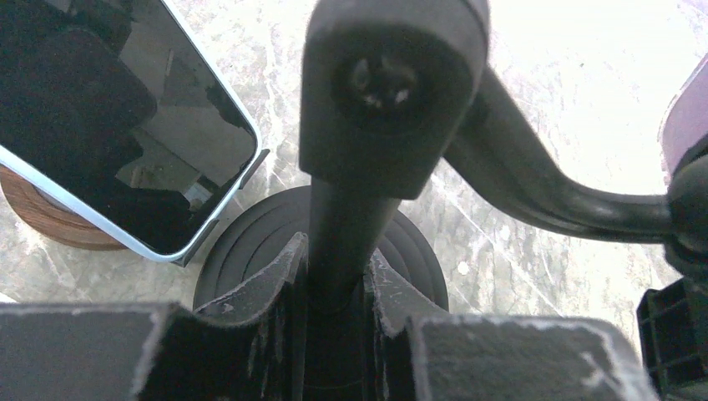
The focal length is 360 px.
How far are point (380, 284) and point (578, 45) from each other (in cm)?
35.4

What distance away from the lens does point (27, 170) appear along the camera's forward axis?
0.340 ft

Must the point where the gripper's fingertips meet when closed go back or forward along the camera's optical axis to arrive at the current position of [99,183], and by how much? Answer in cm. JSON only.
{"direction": "back", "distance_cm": 2.9}

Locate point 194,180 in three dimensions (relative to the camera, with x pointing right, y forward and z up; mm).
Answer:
(-66, 151, 10)

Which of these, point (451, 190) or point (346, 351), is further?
point (451, 190)

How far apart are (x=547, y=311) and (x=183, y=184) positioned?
200 millimetres

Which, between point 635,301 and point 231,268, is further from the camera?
point 635,301

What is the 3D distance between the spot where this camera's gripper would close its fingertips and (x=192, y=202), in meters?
0.064

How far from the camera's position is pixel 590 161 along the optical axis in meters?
0.266

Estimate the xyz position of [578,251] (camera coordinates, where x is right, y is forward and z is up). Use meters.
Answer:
(0.143, 0.227, -0.031)

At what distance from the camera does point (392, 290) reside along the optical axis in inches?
3.56

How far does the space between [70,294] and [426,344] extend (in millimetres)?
170

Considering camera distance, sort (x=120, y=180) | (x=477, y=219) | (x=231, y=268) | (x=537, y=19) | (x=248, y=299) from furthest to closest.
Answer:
(x=537, y=19), (x=477, y=219), (x=231, y=268), (x=120, y=180), (x=248, y=299)

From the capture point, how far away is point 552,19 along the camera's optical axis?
340 mm

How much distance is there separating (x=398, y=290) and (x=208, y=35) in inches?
8.37

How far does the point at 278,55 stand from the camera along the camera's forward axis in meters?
0.234

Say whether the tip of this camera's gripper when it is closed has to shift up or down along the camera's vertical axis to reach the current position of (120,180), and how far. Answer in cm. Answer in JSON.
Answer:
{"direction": "up", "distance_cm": 2.5}

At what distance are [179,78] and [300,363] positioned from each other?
114 mm

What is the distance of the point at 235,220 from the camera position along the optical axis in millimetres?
173

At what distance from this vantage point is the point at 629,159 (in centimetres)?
27.9

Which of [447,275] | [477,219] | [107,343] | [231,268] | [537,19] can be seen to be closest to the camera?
[107,343]

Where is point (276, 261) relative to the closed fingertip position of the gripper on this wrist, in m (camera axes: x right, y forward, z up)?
(-0.018, -0.035, -0.001)

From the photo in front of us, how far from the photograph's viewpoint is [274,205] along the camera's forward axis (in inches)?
7.15

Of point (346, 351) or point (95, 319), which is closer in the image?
point (95, 319)

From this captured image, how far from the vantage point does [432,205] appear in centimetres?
21.4

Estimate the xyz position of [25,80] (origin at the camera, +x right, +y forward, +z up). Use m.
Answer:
(-0.092, 0.100, 0.034)

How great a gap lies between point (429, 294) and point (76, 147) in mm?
156
